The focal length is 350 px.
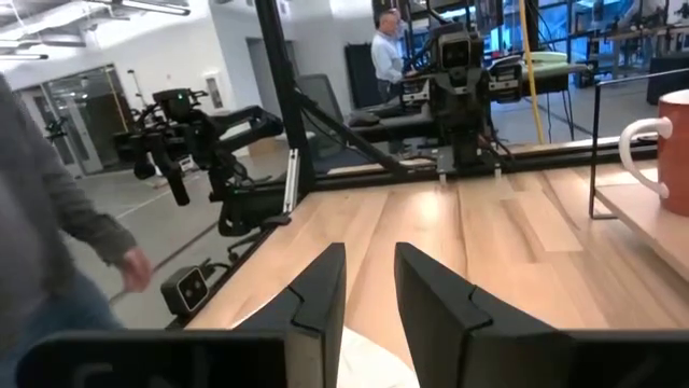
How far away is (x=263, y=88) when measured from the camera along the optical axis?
569.9 centimetres

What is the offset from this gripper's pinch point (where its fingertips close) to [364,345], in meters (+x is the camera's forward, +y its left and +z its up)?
(0.223, -0.011, -0.121)

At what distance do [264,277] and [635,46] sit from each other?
224.04 inches

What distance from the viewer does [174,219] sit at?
3.502 metres

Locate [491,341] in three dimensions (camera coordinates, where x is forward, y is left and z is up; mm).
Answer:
(56, -24, -23)

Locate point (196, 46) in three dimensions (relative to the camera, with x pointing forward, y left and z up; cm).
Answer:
(495.5, 206.1, 213.1)

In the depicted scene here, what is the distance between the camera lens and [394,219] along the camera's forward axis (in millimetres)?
600

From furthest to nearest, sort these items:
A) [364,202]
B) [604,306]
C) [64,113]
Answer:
[64,113]
[364,202]
[604,306]

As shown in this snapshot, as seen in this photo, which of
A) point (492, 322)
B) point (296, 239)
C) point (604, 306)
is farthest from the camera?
point (296, 239)

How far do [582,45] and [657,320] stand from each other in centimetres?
540.4

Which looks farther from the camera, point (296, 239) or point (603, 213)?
point (296, 239)

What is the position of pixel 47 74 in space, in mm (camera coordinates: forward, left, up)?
(4880, 4120, 1715)

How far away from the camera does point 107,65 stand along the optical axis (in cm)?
492.6

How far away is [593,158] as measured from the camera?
0.453 m

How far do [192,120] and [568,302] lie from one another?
0.797 meters

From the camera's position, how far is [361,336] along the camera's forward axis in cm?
34.4

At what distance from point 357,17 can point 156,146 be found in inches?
199.74

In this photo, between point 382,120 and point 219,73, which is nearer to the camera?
point 382,120

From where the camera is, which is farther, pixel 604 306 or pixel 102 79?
pixel 102 79

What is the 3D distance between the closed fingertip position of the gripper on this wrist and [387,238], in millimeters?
434

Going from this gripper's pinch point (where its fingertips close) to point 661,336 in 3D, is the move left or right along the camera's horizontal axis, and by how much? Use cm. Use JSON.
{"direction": "right", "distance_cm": 2.3}

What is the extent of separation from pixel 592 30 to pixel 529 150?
196.36 inches

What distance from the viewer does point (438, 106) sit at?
54.7cm

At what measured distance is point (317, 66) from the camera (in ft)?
17.499

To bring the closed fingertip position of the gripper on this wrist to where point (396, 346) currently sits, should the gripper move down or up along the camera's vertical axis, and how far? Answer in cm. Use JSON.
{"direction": "down", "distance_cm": 12.3}

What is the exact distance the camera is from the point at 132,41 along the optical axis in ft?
16.060

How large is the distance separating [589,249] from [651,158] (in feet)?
1.217
